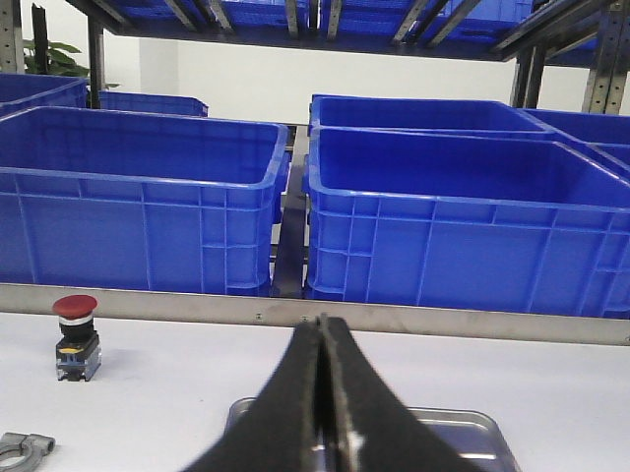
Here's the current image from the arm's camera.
(1) What's the remaining forward stroke to the button located at (75, 335)?
Solution: Close to 293 millimetres.
(2) Determine the left-right offset of the button located at (75, 335) from the fingertips.
Solution: Should be 227 millimetres left.
(3) Which gripper-frame move puts the fingers right at the tray located at (473, 439)?
Solution: 133 millimetres right, 247 millimetres down and 230 millimetres forward in the gripper frame.
